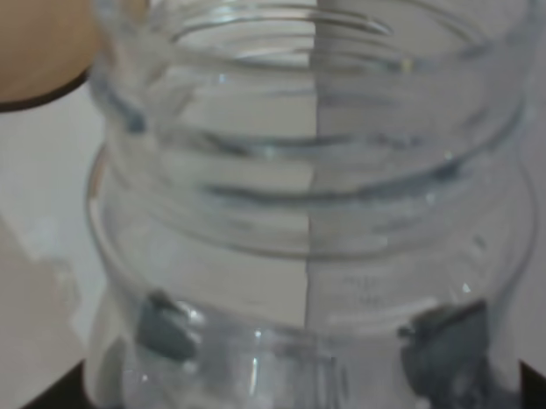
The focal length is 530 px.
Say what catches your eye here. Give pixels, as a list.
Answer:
- bottle (310, 213)

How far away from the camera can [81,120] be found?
21.8 cm

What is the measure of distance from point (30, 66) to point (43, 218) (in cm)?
5.7

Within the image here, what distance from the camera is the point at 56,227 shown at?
210 mm

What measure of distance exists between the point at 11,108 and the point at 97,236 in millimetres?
58

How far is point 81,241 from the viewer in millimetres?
217

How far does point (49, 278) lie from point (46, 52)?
0.088 metres

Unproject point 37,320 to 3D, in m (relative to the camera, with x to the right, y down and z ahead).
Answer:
(-0.090, 0.044, 0.203)

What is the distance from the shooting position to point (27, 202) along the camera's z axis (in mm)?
201

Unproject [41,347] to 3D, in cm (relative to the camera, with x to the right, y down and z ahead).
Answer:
(-8.9, 5.5, 20.4)

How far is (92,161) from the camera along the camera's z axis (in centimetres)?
22.2

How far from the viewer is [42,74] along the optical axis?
20.5 centimetres

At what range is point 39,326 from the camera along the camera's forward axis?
0.204 m

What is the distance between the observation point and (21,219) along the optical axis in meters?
0.199

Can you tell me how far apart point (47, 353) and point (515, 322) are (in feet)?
0.644
